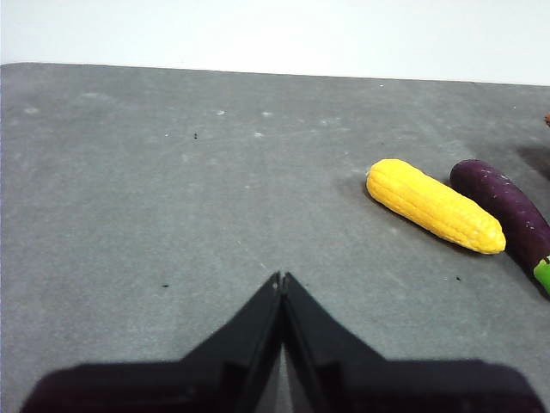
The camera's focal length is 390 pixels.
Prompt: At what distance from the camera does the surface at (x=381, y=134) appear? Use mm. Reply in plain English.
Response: Seen from the camera, the surface at (x=381, y=134) lies at a depth of 520 mm.

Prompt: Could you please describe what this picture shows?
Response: A yellow corn cob and a dark purple eggplant lie towards the right side of a grey surface, with a dark gripper blurred at the bottom edge.

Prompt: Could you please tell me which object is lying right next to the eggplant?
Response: The yellow corn cob

